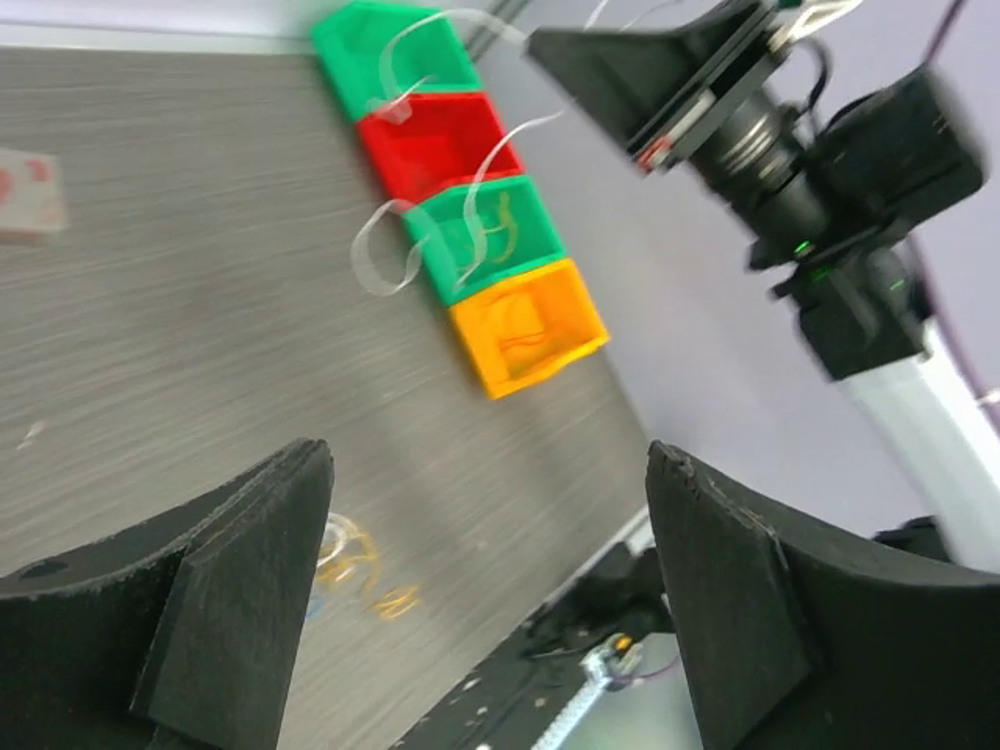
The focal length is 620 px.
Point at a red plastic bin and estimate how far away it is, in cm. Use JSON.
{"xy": [432, 152], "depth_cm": 80.7}
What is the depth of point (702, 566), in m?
0.11
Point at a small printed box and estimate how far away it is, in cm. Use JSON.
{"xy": [33, 211], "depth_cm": 47.6}
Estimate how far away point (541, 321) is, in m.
0.83
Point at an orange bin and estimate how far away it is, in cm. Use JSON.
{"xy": [533, 324], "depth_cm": 82.4}
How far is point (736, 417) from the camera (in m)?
0.88
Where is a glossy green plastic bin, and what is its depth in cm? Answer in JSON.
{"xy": [352, 38], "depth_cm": 74.2}
